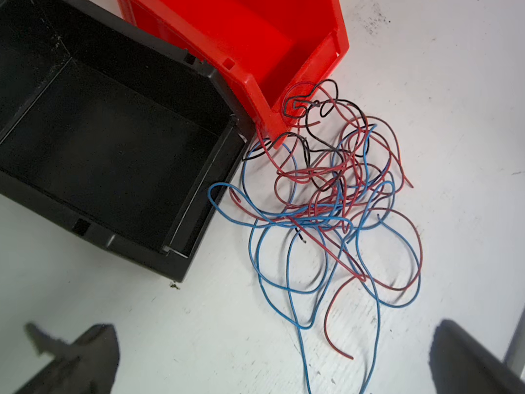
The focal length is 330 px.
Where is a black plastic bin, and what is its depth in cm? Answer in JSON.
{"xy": [51, 101], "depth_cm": 26.2}
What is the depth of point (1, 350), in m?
0.209
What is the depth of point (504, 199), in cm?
32.0
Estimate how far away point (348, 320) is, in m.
0.255
